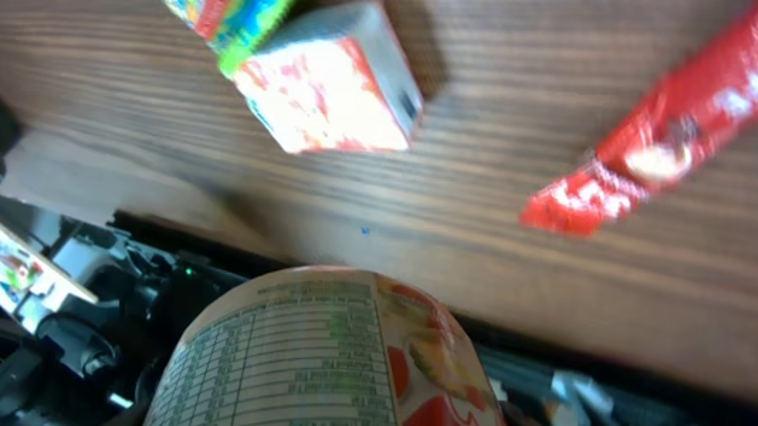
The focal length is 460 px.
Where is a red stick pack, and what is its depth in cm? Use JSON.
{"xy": [726, 87], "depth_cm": 12.6}
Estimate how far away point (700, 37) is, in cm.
13.2
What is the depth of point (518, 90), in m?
0.17
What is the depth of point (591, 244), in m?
0.22
